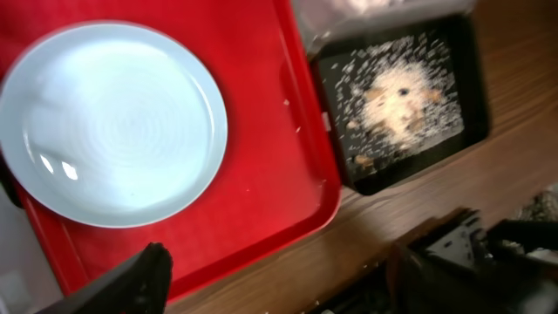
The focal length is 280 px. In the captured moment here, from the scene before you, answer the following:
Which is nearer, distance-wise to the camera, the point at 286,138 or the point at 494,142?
the point at 286,138

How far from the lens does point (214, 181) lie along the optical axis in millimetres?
302

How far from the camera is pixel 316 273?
1.156ft

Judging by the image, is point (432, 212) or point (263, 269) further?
point (432, 212)

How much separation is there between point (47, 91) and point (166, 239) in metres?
0.171

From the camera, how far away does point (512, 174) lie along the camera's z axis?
487mm

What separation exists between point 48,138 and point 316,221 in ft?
0.929

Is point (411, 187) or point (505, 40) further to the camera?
point (505, 40)

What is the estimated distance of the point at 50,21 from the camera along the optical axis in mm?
246

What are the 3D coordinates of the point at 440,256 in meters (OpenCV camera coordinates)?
(0.221, 0.136, 0.386)

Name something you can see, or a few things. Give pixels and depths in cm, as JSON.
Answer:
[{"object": "pale blue round plate", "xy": [114, 122], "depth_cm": 26.5}, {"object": "flat red serving tray", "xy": [261, 188], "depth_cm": 32.2}]

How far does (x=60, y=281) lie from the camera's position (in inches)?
9.81

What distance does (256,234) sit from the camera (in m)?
0.322

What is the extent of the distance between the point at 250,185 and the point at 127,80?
0.160 m

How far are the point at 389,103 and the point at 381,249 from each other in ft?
0.658

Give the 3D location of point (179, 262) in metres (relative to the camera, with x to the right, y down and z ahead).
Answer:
(-0.104, 0.108, 0.291)

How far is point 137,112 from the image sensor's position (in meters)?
0.270

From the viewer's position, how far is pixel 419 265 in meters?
0.075
